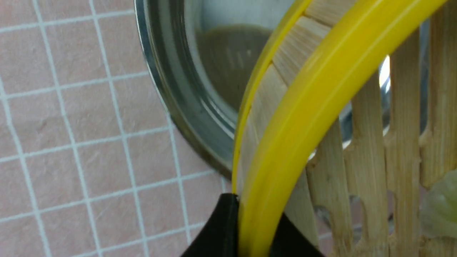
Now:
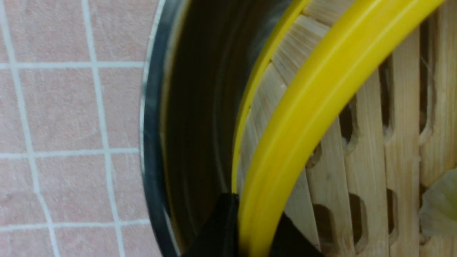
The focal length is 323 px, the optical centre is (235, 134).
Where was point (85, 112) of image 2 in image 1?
[92, 51]
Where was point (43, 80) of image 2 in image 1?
[61, 32]
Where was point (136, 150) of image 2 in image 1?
[131, 76]
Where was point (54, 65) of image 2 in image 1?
[68, 21]
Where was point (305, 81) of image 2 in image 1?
moved
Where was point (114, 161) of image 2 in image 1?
[117, 86]
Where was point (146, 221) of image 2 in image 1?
[146, 130]
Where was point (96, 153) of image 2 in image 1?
[103, 81]
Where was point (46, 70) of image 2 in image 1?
[63, 24]
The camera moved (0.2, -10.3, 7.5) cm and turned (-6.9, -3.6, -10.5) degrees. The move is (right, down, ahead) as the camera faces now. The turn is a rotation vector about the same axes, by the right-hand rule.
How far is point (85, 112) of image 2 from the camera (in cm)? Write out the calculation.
Same point in image 1: (92, 51)
Lens distortion: small
Without the rotation = (92, 51) rotated by (6.9, 3.6, 10.5) degrees = (131, -13)
Disparity in y = -13 - 112 = -125 px
Pixels from centre = -13 - 134 = -147 px
Depth = (focal length * move down - pixels from centre * move ahead) / disparity = (323 * (-10.3) - (-147) * 7.5) / (-125) = (-3326.9 - (-1102.5)) / (-125) = -2224.4 / (-125) = 17.8 cm
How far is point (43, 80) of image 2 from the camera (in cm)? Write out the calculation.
Same point in image 1: (61, 32)
Lens distortion: small
Without the rotation = (61, 32) rotated by (6.9, 3.6, 10.5) degrees = (103, -38)
Disparity in y = -38 - 80 = -118 px
Pixels from centre = -38 - 134 = -172 px
Depth = (focal length * move down - pixels from centre * move ahead) / disparity = (323 * (-10.3) - (-172) * 7.5) / (-118) = (-3326.9 - (-1290)) / (-118) = -2036.9 / (-118) = 17.3 cm
